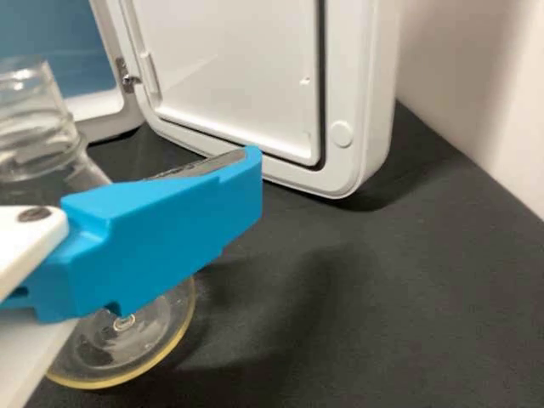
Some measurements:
<question>Is the spot at pixel 462,262 or is the spot at pixel 269,161 the farther one from the camera?</question>
<answer>spot at pixel 269,161</answer>
<question>What is the distance between the camera and the spot at pixel 364,58 (mm)? Leave out the unit.</question>
<answer>191</answer>
<question>Along the viewing direction, how far away is the spot at pixel 67,30 (mm)? Leave out the unit.</question>
<answer>488</answer>
<question>how far away is the spot at pixel 269,161 from the spot at pixel 67,30
Measure in mm. Leave out the unit.</question>
<answer>389</answer>
<question>Could you tell me how far apart the spot at pixel 384,224 and the spot at pixel 118,84 really are (mm)? Leave out the unit.</question>
<answer>306</answer>
